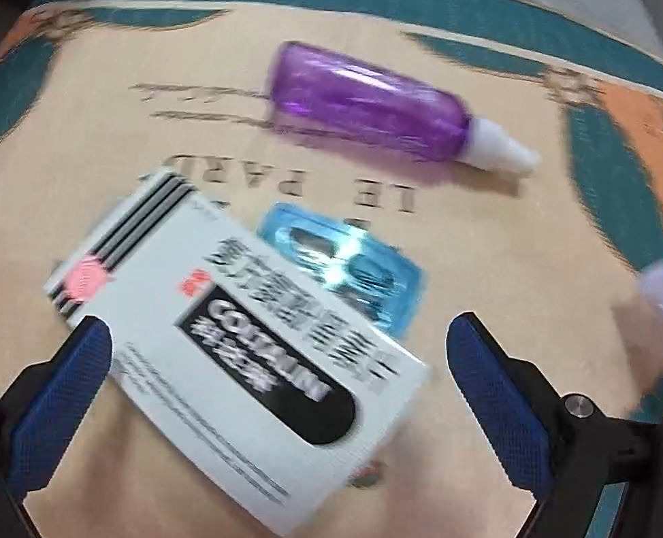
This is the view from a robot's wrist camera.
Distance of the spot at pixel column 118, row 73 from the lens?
About 18.1 cm
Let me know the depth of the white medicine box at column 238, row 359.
About 12.6 cm
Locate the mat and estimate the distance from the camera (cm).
column 23, row 237, 15.4 cm
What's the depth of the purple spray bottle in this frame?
About 16.4 cm
